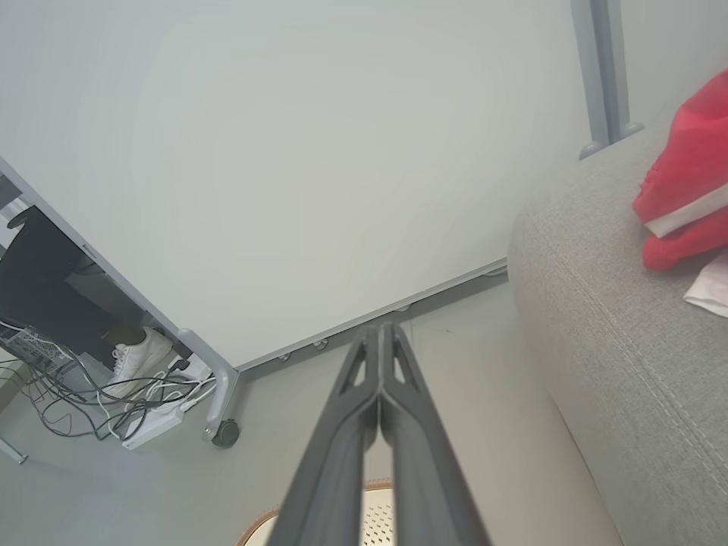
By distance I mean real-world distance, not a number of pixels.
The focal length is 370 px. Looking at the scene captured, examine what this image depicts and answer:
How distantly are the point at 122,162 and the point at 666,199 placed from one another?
794 millimetres

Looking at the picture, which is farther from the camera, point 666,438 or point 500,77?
point 500,77

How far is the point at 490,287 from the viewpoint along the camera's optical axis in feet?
2.897

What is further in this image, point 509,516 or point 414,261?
point 414,261

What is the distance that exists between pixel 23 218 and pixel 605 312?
5.729 ft

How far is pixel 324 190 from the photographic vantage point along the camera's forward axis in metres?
0.729

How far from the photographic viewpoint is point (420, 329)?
879 millimetres

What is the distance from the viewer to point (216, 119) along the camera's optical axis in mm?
659

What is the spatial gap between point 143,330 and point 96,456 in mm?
482

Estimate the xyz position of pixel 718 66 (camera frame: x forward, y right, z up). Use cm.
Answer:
(61.4, 60.1, 35.3)

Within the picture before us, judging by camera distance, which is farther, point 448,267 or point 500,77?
point 448,267

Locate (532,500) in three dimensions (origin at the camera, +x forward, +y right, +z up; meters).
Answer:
(0.490, 0.238, -0.322)

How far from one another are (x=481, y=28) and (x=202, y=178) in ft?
1.753

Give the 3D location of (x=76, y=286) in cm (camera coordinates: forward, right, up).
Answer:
(134.1, -102.3, -4.8)

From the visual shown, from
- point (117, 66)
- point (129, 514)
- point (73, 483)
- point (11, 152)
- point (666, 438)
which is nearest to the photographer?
point (666, 438)

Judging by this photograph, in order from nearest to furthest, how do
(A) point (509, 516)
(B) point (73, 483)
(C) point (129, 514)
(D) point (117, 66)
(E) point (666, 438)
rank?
(E) point (666, 438)
(A) point (509, 516)
(D) point (117, 66)
(C) point (129, 514)
(B) point (73, 483)

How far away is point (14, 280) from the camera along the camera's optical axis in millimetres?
1184

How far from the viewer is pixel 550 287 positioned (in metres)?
0.352

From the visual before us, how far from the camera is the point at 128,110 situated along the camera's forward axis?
2.130 feet

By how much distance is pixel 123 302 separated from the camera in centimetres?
144.7

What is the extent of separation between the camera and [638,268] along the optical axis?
10.73 inches

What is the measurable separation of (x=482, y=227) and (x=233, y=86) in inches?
20.50

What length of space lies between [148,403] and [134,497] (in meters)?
0.341
